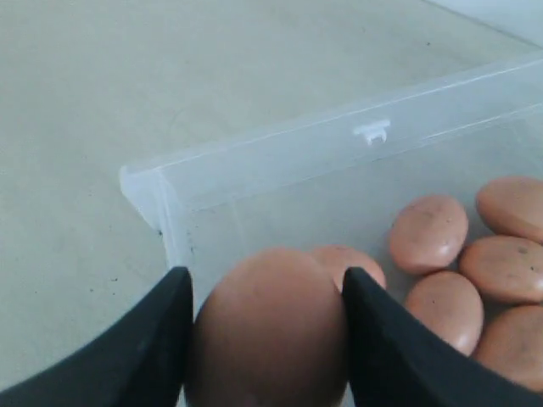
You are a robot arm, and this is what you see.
| point (273, 300) distance to camera | 9.7 centimetres. |
| estimated depth of point (277, 320) | 9.4 centimetres. |
| camera range to point (481, 58) | 38.5 centimetres. |
| measured distance point (244, 254) to point (481, 58) | 28.1 centimetres. |
| viewer distance to point (446, 283) | 24.5 centimetres. |
| straight-line distance point (277, 320) to point (19, 23) | 47.4 centimetres. |
